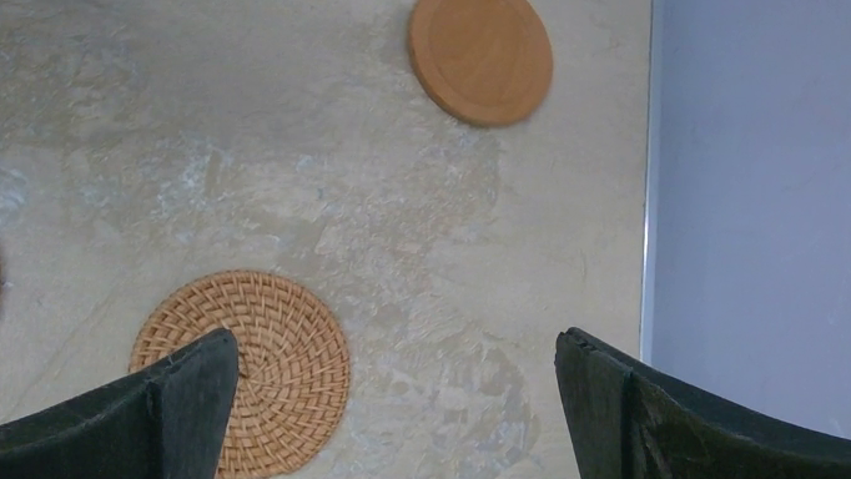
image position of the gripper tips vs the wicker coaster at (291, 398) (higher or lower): higher
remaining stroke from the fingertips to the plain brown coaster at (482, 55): 211mm
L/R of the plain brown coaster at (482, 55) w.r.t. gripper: right
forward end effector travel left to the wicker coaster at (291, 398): 36mm
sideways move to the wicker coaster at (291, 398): left: 51mm
